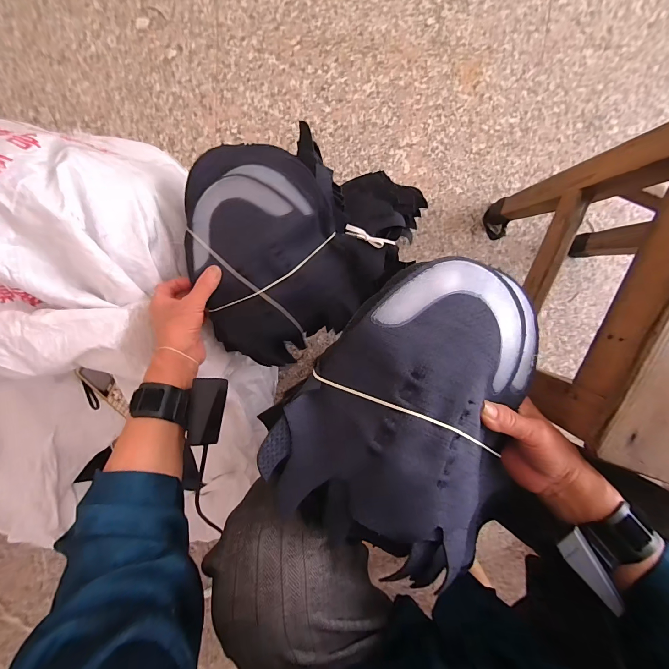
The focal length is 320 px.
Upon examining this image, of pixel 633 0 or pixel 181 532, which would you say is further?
pixel 633 0

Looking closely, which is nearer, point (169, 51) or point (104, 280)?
point (104, 280)

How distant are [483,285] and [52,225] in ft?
1.479

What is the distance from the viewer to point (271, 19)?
571 millimetres

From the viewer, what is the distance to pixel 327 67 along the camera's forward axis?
0.585 metres

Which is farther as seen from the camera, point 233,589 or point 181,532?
point 181,532

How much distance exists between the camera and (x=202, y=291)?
0.390 meters

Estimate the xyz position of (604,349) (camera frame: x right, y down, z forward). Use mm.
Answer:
(248, 14, 291)

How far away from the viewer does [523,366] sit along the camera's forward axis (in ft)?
0.934

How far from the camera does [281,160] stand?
1.386ft

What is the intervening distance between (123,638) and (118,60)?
821 millimetres

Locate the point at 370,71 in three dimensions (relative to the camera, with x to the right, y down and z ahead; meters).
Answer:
(0.068, -0.488, 0.589)

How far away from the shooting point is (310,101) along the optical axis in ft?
1.947

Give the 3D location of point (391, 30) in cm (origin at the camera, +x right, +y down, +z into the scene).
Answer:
(10.4, -55.6, 58.1)

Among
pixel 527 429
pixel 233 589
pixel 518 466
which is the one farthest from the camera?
pixel 518 466

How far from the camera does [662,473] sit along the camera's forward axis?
0.272 m

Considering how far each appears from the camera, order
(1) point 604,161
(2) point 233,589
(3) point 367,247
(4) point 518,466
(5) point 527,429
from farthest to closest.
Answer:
(3) point 367,247 > (1) point 604,161 > (4) point 518,466 > (5) point 527,429 > (2) point 233,589

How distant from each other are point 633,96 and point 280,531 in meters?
0.956

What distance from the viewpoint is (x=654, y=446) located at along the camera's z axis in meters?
0.269

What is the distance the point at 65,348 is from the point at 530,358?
50.9 cm

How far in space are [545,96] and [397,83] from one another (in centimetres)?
28.8

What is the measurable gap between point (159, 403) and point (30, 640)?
17.7 centimetres

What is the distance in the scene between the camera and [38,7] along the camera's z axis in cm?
55.2
